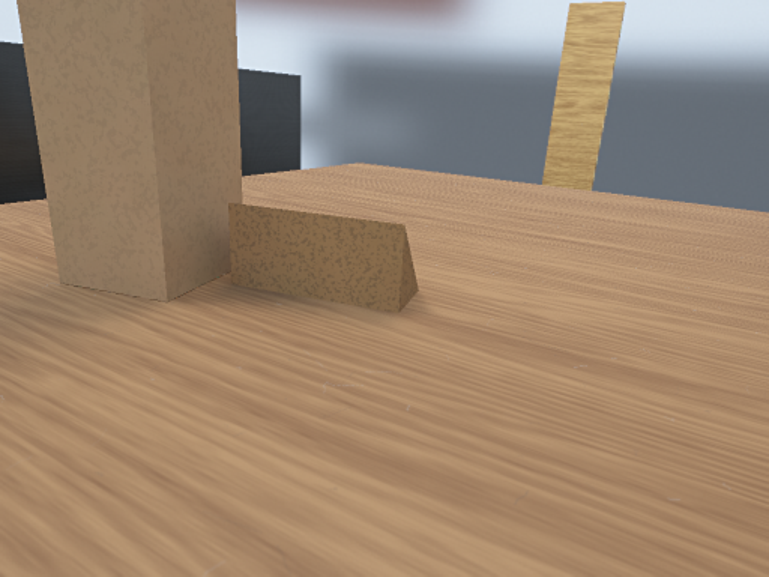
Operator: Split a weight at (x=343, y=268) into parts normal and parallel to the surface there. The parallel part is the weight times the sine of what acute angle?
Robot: 90 degrees
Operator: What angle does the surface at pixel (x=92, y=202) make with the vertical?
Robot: 0 degrees
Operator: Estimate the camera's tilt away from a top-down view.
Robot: 71 degrees
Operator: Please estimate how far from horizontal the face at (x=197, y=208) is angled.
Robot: 90 degrees
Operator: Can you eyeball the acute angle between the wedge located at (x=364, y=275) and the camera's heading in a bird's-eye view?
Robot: 73 degrees
